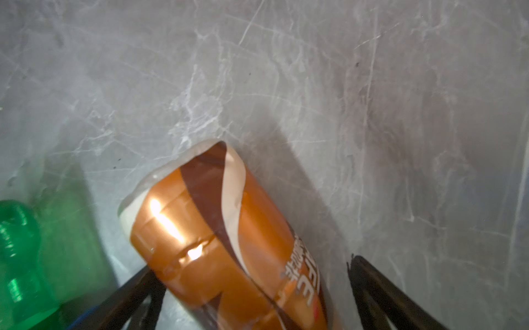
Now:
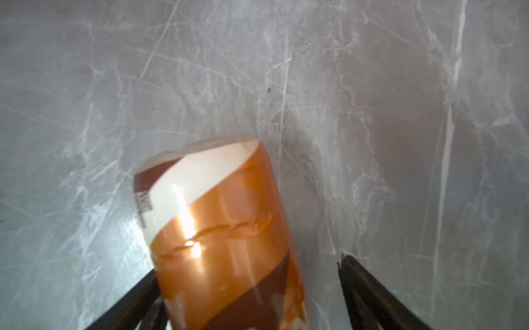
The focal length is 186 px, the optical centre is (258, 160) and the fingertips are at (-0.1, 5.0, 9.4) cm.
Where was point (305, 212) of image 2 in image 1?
[386, 180]
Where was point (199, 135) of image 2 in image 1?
[290, 100]
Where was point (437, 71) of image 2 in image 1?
[526, 58]
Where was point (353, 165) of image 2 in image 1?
[436, 141]
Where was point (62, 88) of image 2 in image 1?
[170, 49]
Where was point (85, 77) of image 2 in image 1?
[190, 40]
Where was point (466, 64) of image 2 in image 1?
out of view
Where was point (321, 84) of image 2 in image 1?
[407, 62]
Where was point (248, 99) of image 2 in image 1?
[336, 71]
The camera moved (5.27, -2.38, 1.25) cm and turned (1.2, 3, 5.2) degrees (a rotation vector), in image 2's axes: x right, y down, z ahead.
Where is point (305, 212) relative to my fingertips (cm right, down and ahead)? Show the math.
Same point in image 1: (386, 180)
Lens distortion: small
Without the rotation = (386, 180) rotated by (-1.2, -3, -5.2) degrees = (374, 172)
Disparity in x = 374 − 305 = 69 px
Pixels from centre = 374 − 258 = 116 px
Depth = (focal length × move right − pixels from centre × move ahead) ÷ disparity = (186 × 5.27 − 116 × 1.25) ÷ 69 = (980.22 − 145) ÷ 69 = 835.22 ÷ 69 = 12.1 cm
Right of the camera ≈ 3.1 cm
Down from the camera ≈ 3.2 cm
From the fingertips = (right, down, depth) − fingertips = (3.1, 3.2, 12.1) − (-0.1, 5.0, 9.4) = (3.2, -1.8, 2.7) cm
Would the fingertips close on that exact spot? no
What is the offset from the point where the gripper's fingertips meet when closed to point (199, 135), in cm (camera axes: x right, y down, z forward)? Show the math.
Same point in image 1: (290, 100)
Lens distortion: small
Without the rotation = (290, 100) rotated by (-1.2, -3, -5.2) degrees = (275, 102)
Disparity in x = 275 − 199 = 76 px
Pixels from centre = 275 − 258 = 17 px
Depth = (focal length × move right − pixels from centre × move ahead) ÷ disparity = (186 × 5.27 − 17 × 1.25) ÷ 76 = (980.22 − 21.25) ÷ 76 = 958.97 ÷ 76 = 12.6 cm
Right of the camera = (x − centre x) × depth ÷ focal length = (199 − 258) × 12.6 ÷ 186 = -4.0 cm
Down from the camera = (y − centre y) × depth ÷ focal length = (135 − 160) × 12.6 ÷ 186 = -1.7 cm
From the fingertips = (right, down, depth) − fingertips = (-4.0, -1.7, 12.6) − (-0.1, 5.0, 9.4) = (-3.9, -6.7, 3.2) cm
Would the fingertips close on that exact spot? no
